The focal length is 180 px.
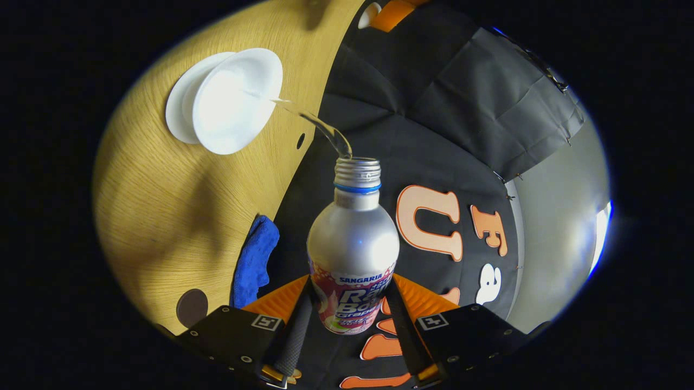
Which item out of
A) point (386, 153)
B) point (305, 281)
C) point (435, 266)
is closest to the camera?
point (305, 281)

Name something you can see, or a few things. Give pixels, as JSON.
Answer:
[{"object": "open teacup", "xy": [233, 100]}, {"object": "thin stream", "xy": [320, 125]}, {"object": "water bottle", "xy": [353, 254]}]

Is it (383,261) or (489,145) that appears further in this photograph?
(489,145)

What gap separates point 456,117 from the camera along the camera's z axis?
606 mm

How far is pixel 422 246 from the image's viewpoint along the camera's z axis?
46.0 cm

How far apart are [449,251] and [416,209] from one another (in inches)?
7.64

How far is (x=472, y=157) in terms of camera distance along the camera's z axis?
0.750 m

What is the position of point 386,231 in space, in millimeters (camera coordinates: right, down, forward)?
(21, 20, 94)

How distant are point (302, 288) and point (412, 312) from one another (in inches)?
3.11

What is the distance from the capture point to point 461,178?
2.224 feet

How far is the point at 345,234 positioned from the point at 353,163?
4.1cm

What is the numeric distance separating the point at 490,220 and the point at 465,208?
21.7 centimetres

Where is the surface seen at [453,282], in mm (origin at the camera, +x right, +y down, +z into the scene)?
(332, 299, 418)

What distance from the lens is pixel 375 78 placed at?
0.547 metres

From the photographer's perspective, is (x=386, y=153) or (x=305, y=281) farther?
(x=386, y=153)

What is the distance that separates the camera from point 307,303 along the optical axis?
103 mm

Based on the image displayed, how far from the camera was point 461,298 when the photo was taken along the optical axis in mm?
396

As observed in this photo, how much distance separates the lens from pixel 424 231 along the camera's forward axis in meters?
0.488
